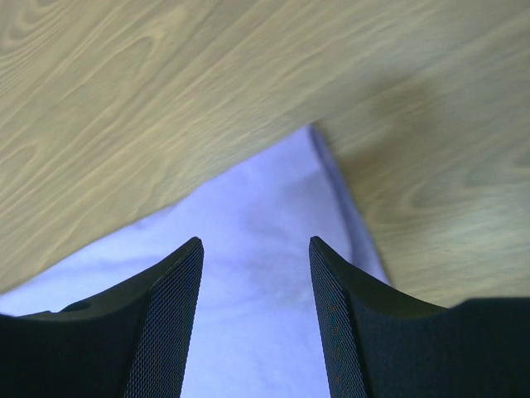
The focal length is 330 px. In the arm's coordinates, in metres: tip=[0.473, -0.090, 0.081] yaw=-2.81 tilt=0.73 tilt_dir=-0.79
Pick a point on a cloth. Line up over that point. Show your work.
Cloth: at (254, 215)
Spot straight below the gripper: (294, 211)
Gap right in the image ≈ -0.027 m
Gap up in the image ≈ -0.005 m
Image right, in the arm's axes = (cos(yaw), sin(yaw)) = (cos(-2.81), sin(-2.81)) = (-0.946, -0.326)
Image up, in the arm's axes = (-sin(yaw), cos(yaw)) = (0.326, -0.946)
Move = gap right × image right + gap up × image up = -0.027 × (-0.946, -0.326) + (-0.005) × (0.326, -0.946) = (0.024, 0.014) m
New position = tip + move = (0.473, -0.090) + (0.024, 0.014) = (0.497, -0.076) m
Distance to move = √(0.024² + 0.014²) = 0.028 m
Lined up to begin with (within 0.02 m)? 0.028 ≥ 0.02, so no
